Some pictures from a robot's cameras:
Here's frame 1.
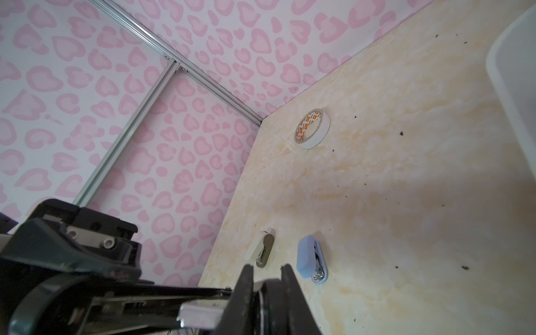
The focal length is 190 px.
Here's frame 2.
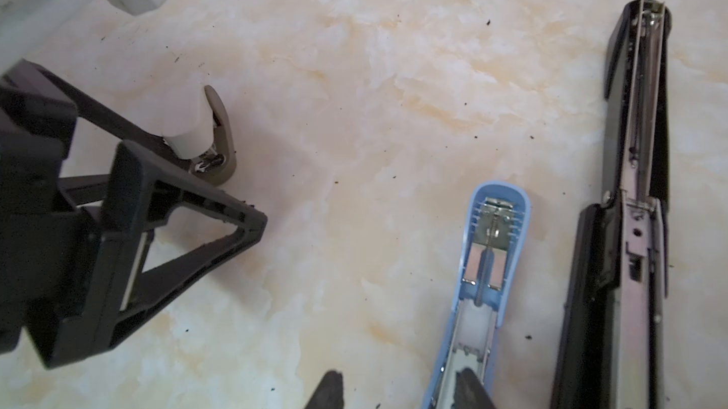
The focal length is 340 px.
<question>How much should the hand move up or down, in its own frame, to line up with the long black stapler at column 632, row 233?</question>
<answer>up 7mm</answer>
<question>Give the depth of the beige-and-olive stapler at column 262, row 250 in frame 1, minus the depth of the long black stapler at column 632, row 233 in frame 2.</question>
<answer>237mm</answer>
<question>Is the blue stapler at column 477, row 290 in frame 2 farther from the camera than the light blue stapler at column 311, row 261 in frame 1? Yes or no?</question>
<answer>no</answer>
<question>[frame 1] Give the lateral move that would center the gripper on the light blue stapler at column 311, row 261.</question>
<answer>right 65mm</answer>
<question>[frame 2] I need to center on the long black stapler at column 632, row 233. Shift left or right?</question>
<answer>right</answer>
